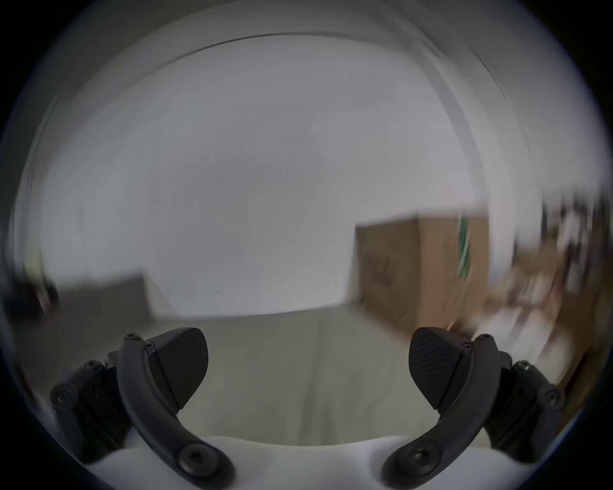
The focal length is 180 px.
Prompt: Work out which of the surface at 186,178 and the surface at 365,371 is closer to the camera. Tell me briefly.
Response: It's the surface at 365,371.

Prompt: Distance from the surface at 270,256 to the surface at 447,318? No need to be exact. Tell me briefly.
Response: roughly 975 millimetres

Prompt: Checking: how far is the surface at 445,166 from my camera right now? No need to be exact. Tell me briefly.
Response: Its depth is about 1159 millimetres.

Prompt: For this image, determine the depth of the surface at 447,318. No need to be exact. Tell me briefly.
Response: The surface at 447,318 sits about 541 millimetres away.

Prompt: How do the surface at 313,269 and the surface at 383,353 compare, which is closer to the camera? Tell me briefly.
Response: I'd say the surface at 383,353.

